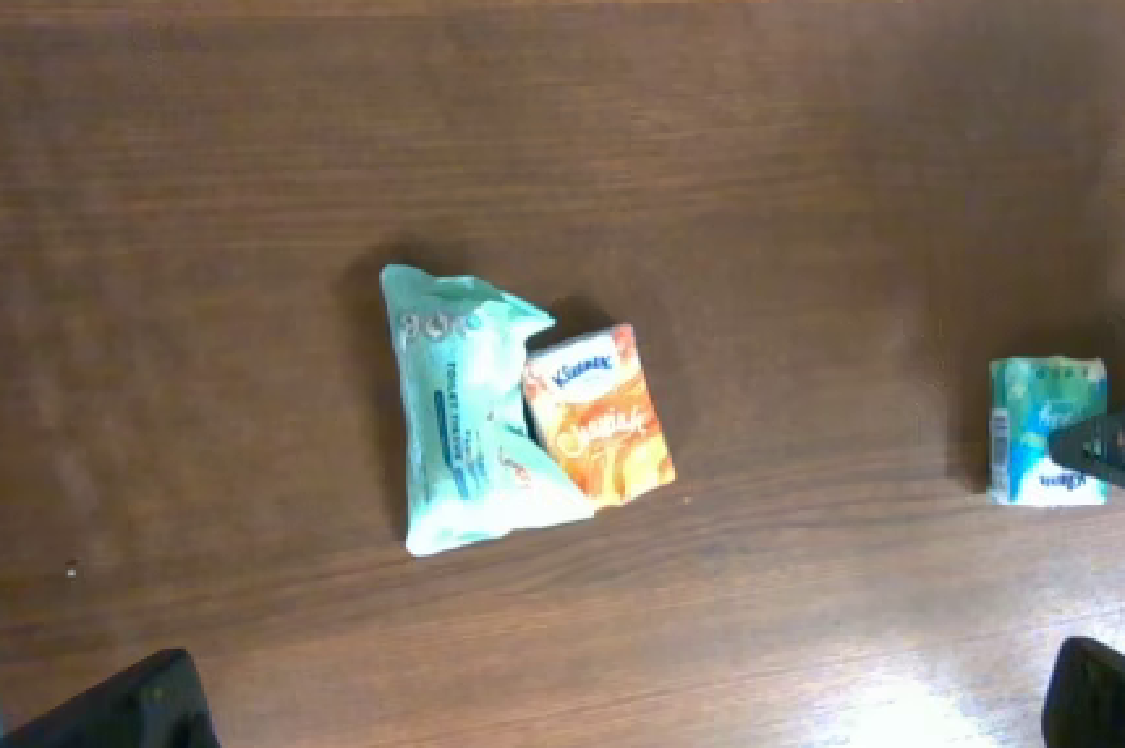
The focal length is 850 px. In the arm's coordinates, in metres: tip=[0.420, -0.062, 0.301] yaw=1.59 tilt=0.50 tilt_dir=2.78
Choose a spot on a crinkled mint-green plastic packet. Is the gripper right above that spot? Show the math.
Crinkled mint-green plastic packet: at (487, 482)
Spot straight below the gripper: (503, 474)
Error right in the picture ≈ -0.007 m
Error up in the picture ≈ -0.004 m
Picture right, in the arm's axes = (cos(yaw), sin(yaw)) = (cos(1.59), sin(1.59)) = (-0.019, 1.000)
Picture up, in the arm's axes = (-sin(yaw), cos(yaw)) = (-1.000, -0.019)
Move = error right × picture right + error up × picture up = -0.007 × (-0.019, 1.000) + (-0.004) × (-1.000, -0.019) = (0.004, -0.007) m
Target = tip + move = (0.420, -0.062) + (0.004, -0.007) = (0.424, -0.069) m
Length of the move = √(0.004² + (-0.007)²) = 0.008 m
Lined up (within 0.02 m)? 0.008 < 0.02, so yes
